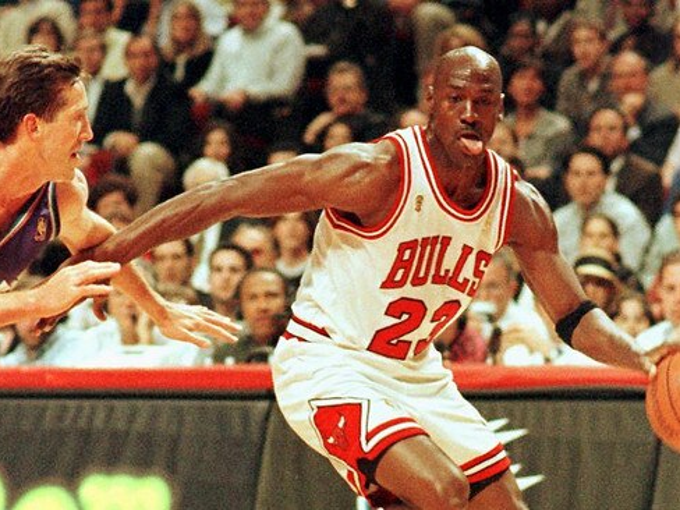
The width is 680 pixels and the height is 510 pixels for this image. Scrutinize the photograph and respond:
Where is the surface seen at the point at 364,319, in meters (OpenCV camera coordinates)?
(0.08, 0.21, 9.40)

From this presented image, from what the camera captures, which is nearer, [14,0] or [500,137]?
[500,137]

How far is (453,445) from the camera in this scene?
9418mm

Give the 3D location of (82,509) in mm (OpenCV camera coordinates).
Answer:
(-1093, 1081, 12108)

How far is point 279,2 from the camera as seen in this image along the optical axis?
2284cm

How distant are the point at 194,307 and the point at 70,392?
240 cm

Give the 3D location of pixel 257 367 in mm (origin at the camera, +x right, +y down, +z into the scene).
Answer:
(-348, 471, 11974)

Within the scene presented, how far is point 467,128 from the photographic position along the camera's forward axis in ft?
30.3

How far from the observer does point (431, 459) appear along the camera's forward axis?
872 centimetres

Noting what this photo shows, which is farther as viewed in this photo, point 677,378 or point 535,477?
point 535,477

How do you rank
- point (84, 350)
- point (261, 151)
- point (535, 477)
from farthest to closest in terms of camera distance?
point (261, 151) → point (84, 350) → point (535, 477)

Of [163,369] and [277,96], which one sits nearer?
[163,369]

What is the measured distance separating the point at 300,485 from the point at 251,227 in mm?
5559

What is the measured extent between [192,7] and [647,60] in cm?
410

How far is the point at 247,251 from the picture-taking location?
53.9ft

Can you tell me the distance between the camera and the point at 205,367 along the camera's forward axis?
1213cm

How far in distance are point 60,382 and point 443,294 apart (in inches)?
132

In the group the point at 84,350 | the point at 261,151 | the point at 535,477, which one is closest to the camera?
the point at 535,477

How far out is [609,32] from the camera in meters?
20.7

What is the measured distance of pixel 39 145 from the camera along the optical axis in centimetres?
886

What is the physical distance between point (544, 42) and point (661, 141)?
105 inches

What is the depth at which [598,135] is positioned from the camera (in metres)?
18.0

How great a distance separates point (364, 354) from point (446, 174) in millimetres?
650
